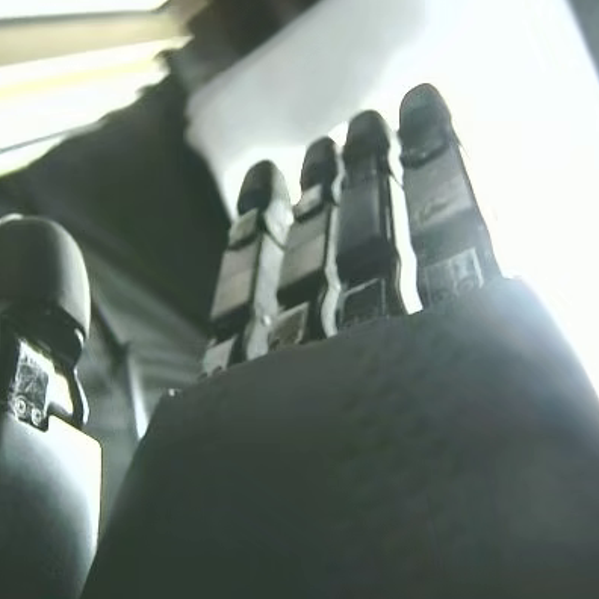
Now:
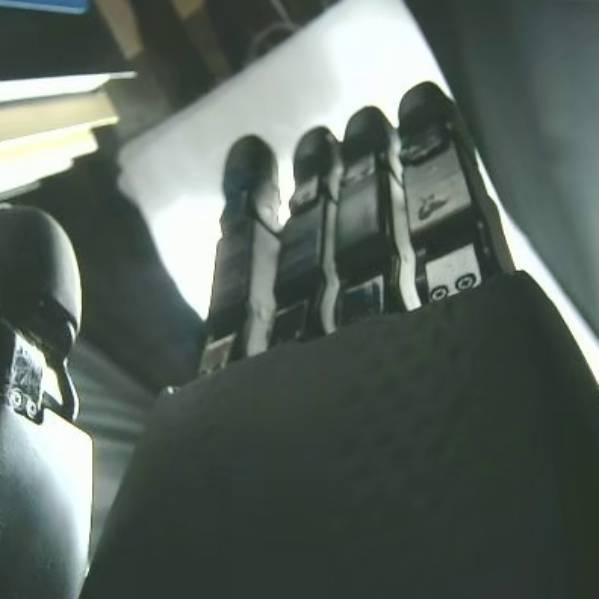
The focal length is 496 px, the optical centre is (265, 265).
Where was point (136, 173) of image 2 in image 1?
[205, 123]
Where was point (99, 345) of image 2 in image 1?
[166, 298]
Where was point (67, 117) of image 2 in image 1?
[131, 36]
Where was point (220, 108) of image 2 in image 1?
[292, 46]
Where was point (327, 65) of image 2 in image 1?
out of view
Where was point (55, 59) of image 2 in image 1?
out of view
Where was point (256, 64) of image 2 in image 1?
out of view
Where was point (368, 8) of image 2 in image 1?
out of view
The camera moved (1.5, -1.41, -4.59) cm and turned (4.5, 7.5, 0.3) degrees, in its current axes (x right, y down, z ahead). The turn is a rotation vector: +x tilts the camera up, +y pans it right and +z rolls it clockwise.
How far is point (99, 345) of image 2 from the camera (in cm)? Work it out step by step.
In image 1: (166, 298)
Lens distortion: small
Corrected for the turn = (166, 298) rotated by (-4.5, -7.5, -0.3) degrees = (95, 340)
Parallax in y = 340 - 345 = -5 px, too small to triangulate
Depth by eye ≈ 114.0 cm
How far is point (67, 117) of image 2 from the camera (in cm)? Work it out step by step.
In image 1: (131, 36)
Lens distortion: small
Corrected for the turn = (131, 36) rotated by (-4.5, -7.5, -0.3) degrees = (63, 74)
Parallax in y = 74 - 117 = -43 px
Pixels from centre = 74 - 265 = -191 px
Depth = (focal length * move down - pixels from centre * move ahead) / parallax = (496 * (-1.41) - (-191) * (-4.59)) / (-43) = (-699.36 - 876.69) / (-43) = -1576.05 / (-43) = 36.7 cm
